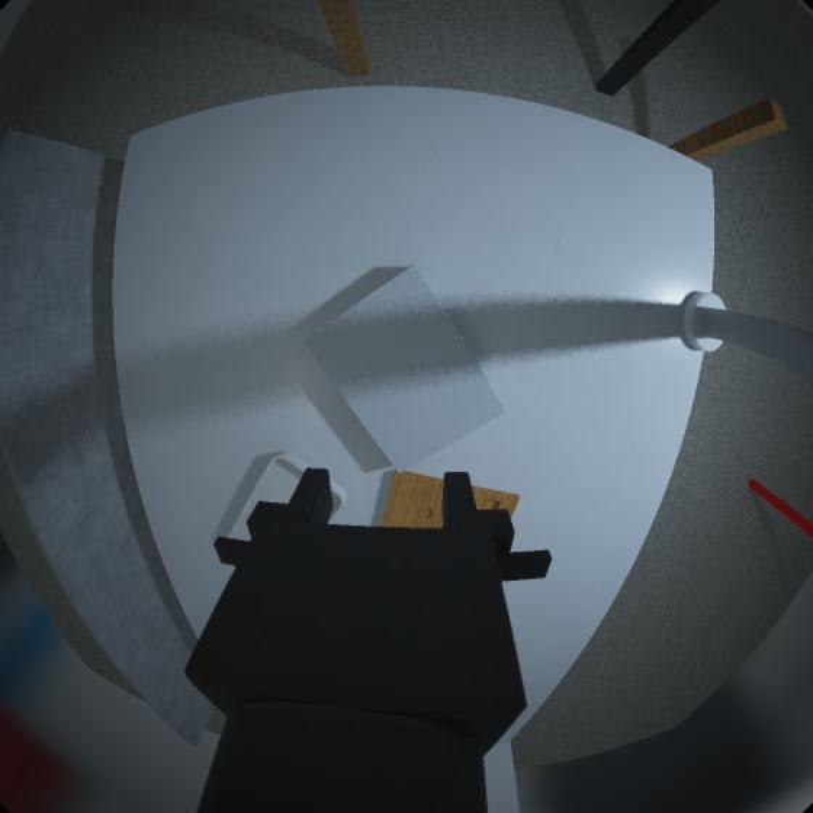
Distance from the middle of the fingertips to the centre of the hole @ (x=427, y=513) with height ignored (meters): 0.206
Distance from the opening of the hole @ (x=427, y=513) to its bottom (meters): 0.004
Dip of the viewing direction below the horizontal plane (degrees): 73
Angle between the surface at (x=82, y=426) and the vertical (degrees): 0
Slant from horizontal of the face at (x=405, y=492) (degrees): 0
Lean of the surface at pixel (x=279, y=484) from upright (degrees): 90
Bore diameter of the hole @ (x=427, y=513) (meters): 0.019
